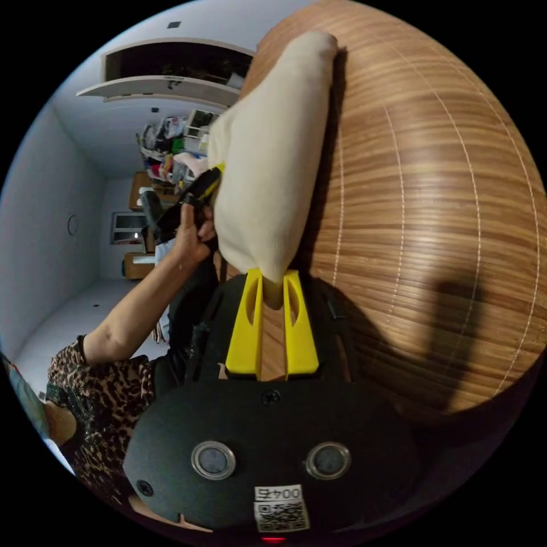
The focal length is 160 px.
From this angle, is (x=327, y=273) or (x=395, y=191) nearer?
(x=395, y=191)

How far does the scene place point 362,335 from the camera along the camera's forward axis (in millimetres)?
137

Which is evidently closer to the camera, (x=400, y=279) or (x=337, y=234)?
(x=400, y=279)

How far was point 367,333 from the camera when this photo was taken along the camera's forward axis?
0.132 metres

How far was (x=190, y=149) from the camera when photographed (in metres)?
1.915

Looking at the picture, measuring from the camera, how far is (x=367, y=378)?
0.419ft

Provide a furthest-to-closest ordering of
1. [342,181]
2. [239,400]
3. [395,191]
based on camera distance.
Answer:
[342,181], [395,191], [239,400]

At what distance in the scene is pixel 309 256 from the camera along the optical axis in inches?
7.47

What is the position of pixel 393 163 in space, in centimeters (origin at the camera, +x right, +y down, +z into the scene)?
(10.5, -10.1, 9.6)

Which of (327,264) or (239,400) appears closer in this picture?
(239,400)

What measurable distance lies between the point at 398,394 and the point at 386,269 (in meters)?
0.120

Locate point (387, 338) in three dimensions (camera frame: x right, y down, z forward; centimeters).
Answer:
(9.9, 5.4, 11.6)

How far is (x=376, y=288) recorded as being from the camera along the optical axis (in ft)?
0.410

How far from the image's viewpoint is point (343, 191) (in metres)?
0.145

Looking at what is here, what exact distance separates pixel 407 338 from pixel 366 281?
64 mm

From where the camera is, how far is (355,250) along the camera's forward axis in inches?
5.54

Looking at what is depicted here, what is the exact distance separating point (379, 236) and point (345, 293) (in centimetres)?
6.5

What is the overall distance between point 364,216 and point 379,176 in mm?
42

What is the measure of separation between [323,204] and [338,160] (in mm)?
55

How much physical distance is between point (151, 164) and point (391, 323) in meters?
4.095

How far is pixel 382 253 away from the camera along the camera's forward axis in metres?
0.119

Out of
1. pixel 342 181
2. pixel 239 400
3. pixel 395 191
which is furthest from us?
pixel 342 181

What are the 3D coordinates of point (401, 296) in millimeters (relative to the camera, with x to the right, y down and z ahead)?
(104, 15, 107)
